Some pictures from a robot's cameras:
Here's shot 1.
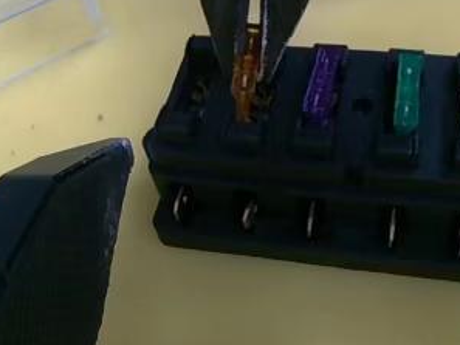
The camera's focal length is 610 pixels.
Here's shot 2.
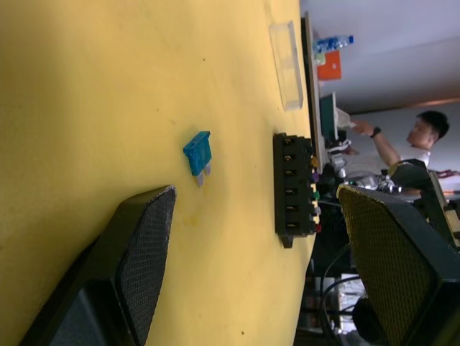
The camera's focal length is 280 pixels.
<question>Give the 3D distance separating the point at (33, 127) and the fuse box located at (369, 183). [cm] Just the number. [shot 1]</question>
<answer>10</answer>
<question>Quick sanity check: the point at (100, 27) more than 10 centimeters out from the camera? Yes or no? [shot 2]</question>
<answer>no</answer>
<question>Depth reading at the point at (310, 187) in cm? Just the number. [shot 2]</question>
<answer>26</answer>
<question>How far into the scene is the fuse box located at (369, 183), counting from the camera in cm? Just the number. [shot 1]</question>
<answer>13</answer>
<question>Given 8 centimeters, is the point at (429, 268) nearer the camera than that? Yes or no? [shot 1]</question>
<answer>no</answer>
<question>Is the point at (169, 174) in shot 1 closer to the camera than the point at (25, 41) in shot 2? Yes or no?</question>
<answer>no</answer>
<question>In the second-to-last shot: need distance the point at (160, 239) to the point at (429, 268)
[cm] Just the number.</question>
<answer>7</answer>
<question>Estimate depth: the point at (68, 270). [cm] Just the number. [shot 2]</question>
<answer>6</answer>
